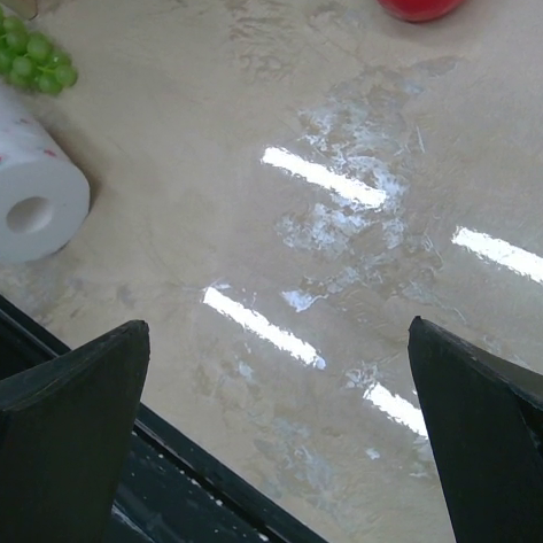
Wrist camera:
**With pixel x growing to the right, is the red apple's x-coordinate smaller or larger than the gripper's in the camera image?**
larger

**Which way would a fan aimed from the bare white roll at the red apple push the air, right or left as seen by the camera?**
right

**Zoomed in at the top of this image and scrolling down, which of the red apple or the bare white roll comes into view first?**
the red apple

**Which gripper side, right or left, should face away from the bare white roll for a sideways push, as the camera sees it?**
right

